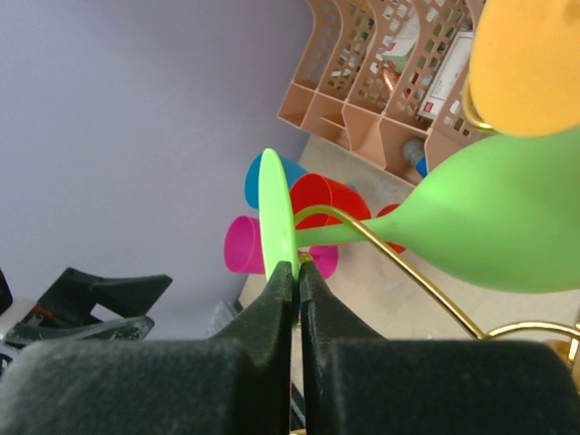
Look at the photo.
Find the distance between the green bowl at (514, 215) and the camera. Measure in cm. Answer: 15
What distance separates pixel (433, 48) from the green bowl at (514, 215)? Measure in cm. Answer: 41
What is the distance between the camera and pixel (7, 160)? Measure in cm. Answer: 58
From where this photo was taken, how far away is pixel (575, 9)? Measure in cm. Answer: 12
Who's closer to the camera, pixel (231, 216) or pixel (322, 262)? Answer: pixel (322, 262)
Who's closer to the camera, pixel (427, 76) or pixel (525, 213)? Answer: pixel (525, 213)
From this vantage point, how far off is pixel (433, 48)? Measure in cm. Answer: 49
